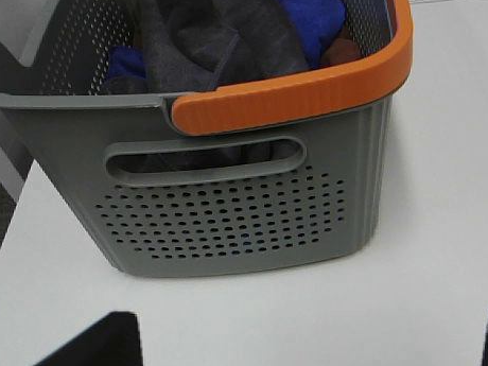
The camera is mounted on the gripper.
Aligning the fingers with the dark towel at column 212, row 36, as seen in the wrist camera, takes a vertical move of 4.9 centimeters up.
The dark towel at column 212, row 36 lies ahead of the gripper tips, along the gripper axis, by 41.7 centimeters.
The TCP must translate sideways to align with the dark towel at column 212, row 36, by 8.6 centimeters left.
